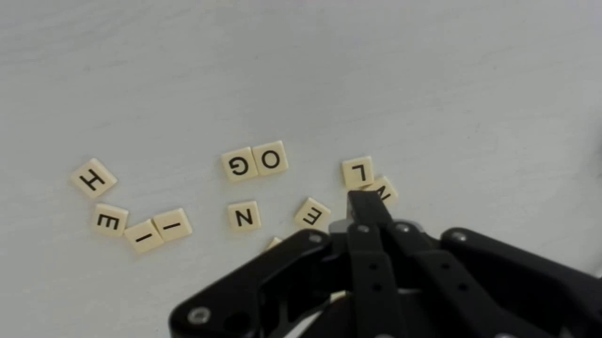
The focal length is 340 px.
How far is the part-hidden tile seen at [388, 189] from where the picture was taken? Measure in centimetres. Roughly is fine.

approximately 23 centimetres

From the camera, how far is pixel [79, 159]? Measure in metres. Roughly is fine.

approximately 0.20 metres

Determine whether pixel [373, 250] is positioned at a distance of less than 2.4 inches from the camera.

no

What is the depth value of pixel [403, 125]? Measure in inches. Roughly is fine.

approximately 8 inches

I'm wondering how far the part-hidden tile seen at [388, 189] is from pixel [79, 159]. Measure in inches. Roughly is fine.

approximately 7 inches

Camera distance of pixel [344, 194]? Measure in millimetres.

approximately 227 millimetres

